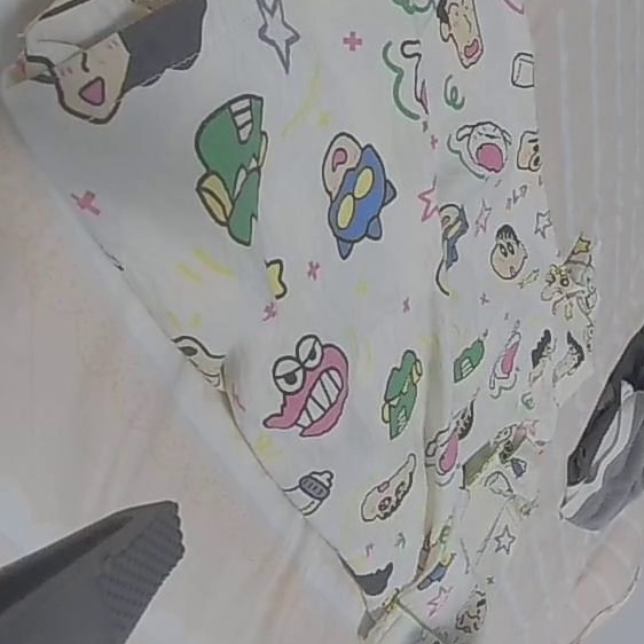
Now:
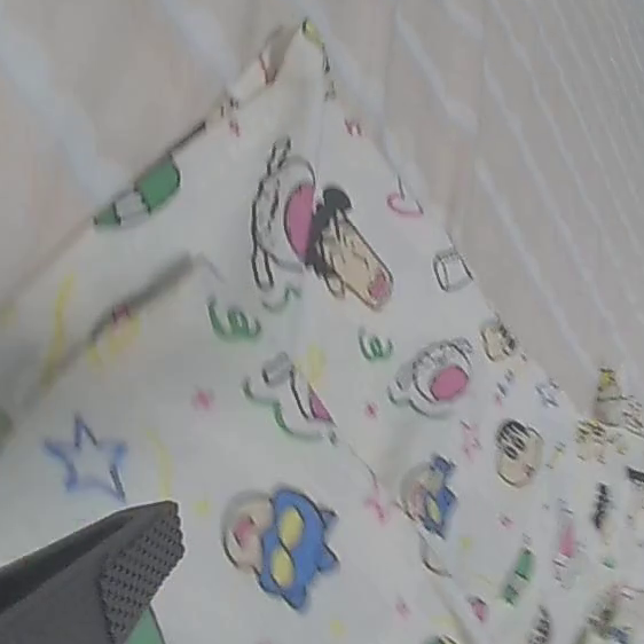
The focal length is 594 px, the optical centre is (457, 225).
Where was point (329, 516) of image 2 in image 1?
[391, 191]
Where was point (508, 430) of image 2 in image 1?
[506, 233]
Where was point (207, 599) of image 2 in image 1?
[294, 196]
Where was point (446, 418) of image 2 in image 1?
[480, 182]
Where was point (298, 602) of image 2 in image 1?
[344, 248]
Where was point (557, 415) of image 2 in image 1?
[542, 246]
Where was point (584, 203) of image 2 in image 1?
[614, 97]
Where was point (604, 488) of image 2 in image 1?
[548, 336]
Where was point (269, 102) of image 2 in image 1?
out of view
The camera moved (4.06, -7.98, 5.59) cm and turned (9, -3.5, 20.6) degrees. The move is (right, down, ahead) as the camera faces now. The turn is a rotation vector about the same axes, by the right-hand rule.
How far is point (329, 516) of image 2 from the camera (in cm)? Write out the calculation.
In image 1: (391, 191)
Lens distortion: too large to triangulate
Estimated depth ~ 22.0 cm
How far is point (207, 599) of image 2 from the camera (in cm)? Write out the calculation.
In image 1: (294, 196)
Lens distortion: too large to triangulate
Estimated depth ~ 16.7 cm
